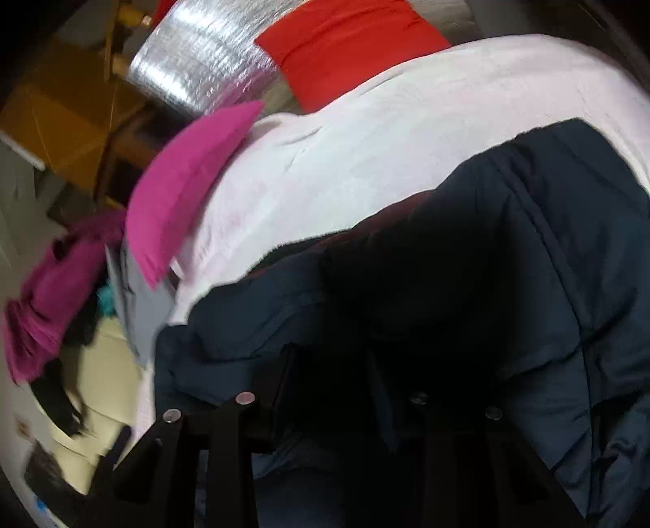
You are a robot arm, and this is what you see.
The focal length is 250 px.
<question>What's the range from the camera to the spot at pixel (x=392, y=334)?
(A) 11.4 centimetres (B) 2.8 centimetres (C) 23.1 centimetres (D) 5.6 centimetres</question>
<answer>(A)</answer>
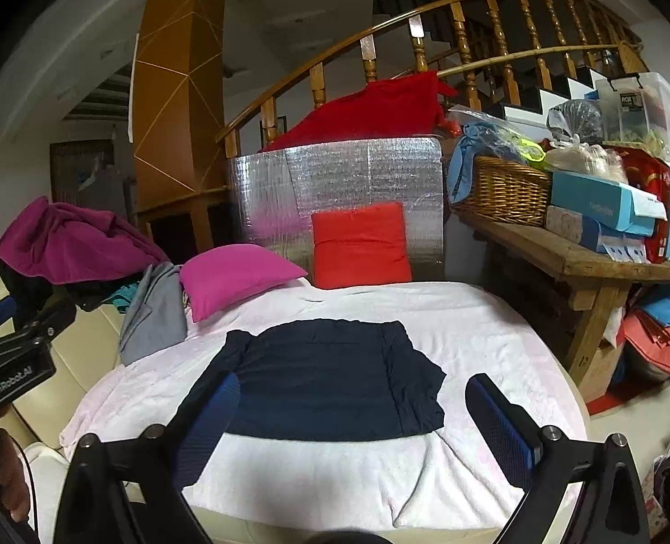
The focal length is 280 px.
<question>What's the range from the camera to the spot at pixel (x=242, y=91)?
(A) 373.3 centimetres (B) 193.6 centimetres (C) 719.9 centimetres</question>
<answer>(A)</answer>
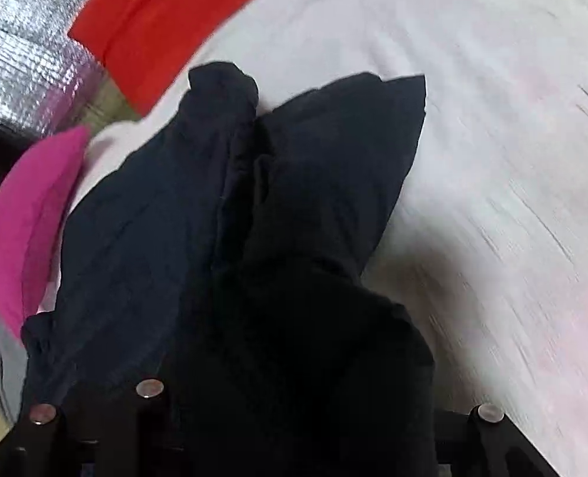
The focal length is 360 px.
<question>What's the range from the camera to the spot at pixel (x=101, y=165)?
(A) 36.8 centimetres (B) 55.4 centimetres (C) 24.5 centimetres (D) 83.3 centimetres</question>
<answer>(B)</answer>
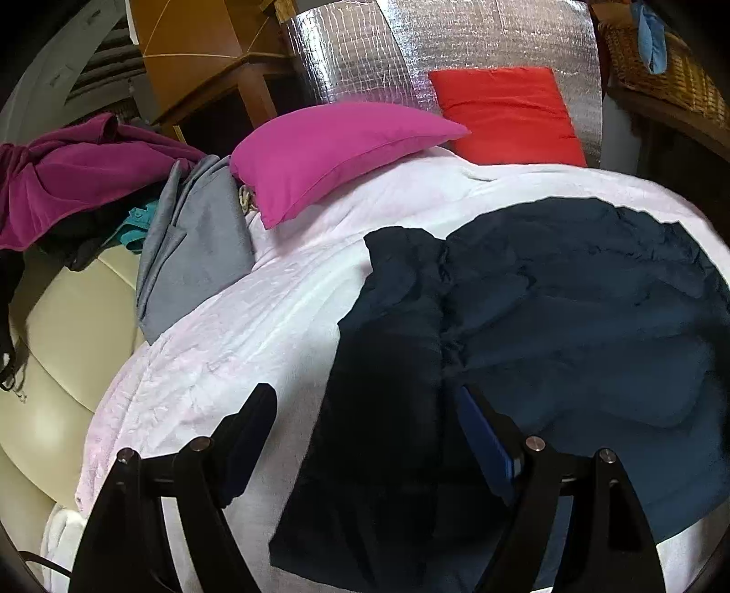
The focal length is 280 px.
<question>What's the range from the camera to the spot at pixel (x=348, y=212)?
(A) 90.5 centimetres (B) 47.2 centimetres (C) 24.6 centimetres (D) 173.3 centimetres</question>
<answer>(B)</answer>
